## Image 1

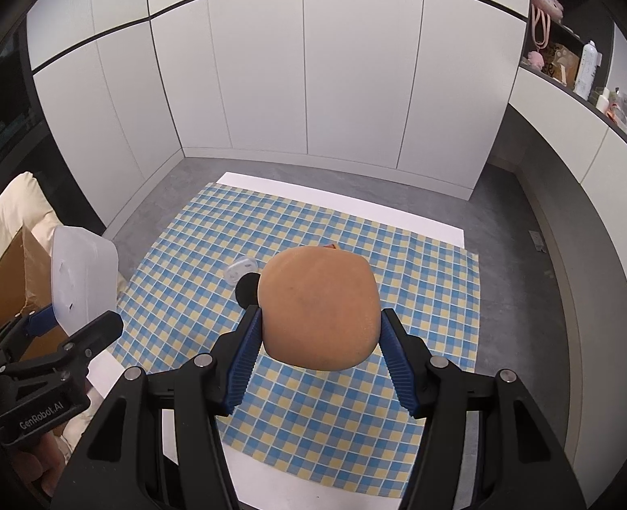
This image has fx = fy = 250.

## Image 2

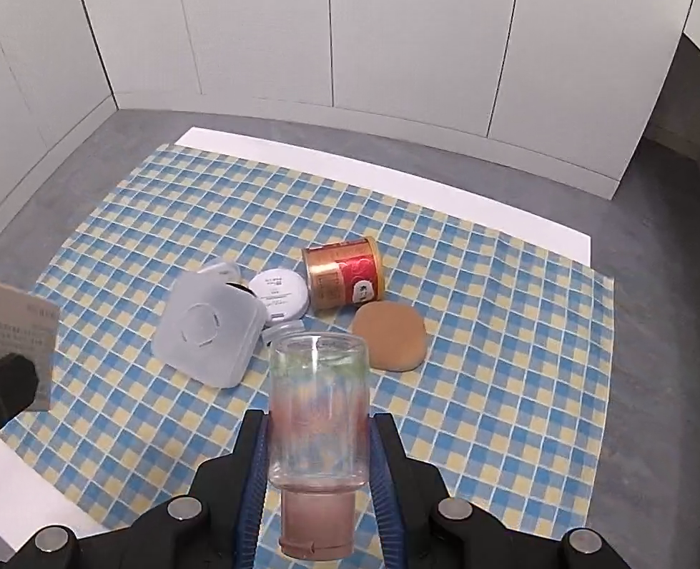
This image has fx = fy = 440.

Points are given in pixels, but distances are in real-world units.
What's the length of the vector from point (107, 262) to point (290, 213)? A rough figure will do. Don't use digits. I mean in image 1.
Fourteen inches.
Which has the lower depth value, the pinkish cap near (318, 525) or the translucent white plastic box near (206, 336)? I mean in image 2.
The pinkish cap.
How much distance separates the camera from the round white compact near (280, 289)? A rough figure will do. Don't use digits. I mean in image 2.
Fifteen inches.
